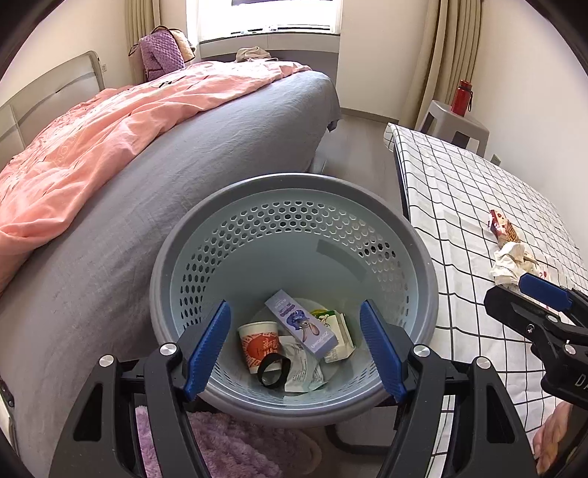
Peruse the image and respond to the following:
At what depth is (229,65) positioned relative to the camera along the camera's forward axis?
759 millimetres

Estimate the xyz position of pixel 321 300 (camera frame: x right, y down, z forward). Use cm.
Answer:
(5.3, 11.8, 42.3)

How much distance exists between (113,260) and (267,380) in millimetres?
278

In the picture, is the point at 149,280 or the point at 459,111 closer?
the point at 149,280

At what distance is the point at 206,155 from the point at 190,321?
0.761 feet

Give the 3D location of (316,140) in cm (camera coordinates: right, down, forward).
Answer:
(8.2, -37.1, 80.3)

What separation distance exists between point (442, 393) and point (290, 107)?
61.3 cm

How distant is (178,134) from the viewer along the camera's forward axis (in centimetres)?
32.8

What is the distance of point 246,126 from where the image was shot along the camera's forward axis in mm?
384

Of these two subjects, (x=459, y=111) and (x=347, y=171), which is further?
(x=347, y=171)

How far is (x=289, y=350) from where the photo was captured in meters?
0.352

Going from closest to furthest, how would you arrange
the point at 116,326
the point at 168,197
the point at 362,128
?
1. the point at 116,326
2. the point at 168,197
3. the point at 362,128

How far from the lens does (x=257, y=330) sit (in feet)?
1.112

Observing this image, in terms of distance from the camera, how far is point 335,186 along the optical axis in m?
0.270

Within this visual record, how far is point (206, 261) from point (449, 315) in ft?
0.910

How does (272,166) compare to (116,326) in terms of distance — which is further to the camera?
(272,166)

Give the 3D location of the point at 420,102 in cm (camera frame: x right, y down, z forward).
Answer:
(97.8, -107.9, 134.3)

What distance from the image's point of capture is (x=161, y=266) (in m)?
0.183

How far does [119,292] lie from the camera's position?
172mm

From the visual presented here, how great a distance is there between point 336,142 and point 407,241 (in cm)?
136.2

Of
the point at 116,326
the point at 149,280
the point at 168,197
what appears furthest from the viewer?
the point at 168,197

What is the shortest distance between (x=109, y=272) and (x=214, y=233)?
0.443 ft

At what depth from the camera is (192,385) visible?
0.195 feet
